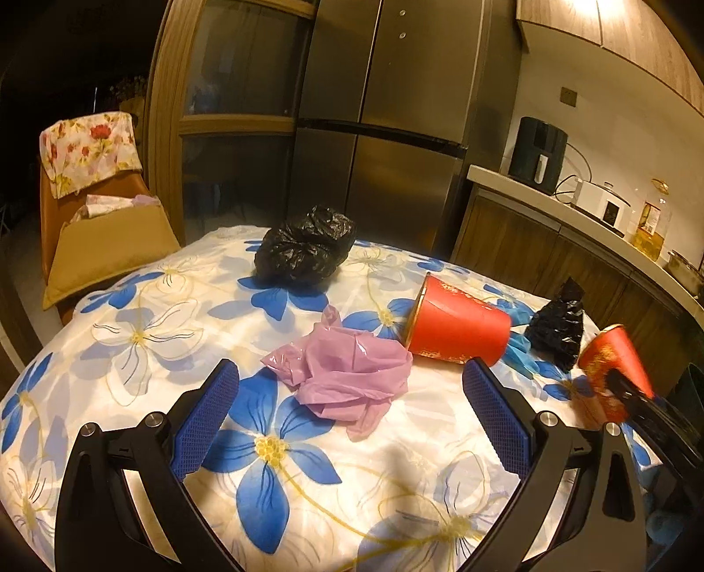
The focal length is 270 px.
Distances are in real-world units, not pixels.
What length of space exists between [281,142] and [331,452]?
4.023ft

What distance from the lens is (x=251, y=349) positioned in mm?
193

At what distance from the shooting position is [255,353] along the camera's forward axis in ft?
0.622

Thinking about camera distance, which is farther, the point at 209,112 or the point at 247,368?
the point at 209,112

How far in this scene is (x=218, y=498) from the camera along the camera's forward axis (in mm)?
96

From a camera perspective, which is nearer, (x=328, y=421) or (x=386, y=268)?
(x=328, y=421)

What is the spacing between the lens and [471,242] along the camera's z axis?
2.780 ft

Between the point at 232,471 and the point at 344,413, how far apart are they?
0.250 feet

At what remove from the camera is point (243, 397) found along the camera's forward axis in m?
0.155

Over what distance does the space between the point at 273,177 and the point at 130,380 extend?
1173mm

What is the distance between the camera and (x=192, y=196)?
89.1 centimetres

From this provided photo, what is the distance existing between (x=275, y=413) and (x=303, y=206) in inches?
41.54

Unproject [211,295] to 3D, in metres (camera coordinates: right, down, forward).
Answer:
(-0.133, 0.007, 0.238)

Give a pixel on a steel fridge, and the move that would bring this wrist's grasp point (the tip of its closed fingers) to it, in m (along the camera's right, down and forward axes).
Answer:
(387, 132), offset (0.119, -0.527, 0.626)

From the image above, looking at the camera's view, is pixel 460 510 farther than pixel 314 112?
No

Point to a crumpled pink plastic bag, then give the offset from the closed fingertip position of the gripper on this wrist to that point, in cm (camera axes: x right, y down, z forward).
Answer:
(348, 374), offset (-0.1, 1.7, 2.8)

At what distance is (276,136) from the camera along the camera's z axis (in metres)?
1.026

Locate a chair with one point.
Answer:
(53,213)

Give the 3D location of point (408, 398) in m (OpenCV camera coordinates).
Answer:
(0.043, 0.081, 0.185)

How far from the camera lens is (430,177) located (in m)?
0.730
